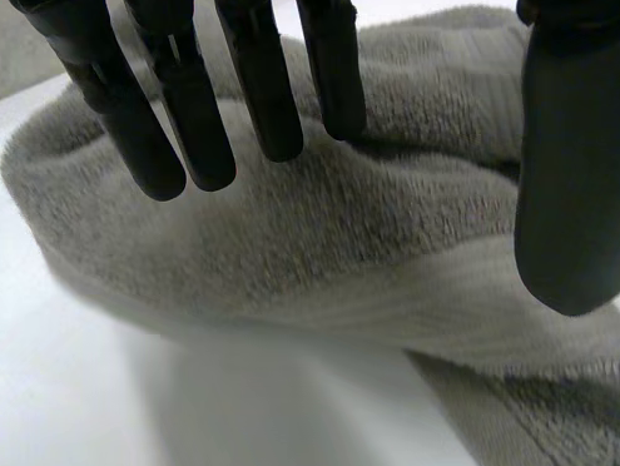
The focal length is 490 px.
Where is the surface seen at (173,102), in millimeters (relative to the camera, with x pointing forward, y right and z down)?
(135, -37, -36)

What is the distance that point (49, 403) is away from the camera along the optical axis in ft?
0.722

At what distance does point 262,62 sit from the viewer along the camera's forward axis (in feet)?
0.465

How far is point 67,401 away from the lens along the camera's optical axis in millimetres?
220

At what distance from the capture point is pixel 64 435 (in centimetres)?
20.8

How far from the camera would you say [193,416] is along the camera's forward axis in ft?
0.678

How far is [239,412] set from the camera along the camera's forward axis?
0.205 metres

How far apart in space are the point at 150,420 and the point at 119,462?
0.019 metres

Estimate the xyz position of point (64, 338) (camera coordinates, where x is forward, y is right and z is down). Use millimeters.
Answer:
(246, -122, 53)

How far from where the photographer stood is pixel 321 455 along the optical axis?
18.8 centimetres

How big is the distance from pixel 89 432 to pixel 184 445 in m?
0.043

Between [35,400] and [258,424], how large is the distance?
10.6 centimetres

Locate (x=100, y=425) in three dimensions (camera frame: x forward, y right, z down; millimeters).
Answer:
(209, -89, 82)

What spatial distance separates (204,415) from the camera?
20.6 cm

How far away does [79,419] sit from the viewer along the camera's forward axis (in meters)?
0.213

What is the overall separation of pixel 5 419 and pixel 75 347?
0.132 feet
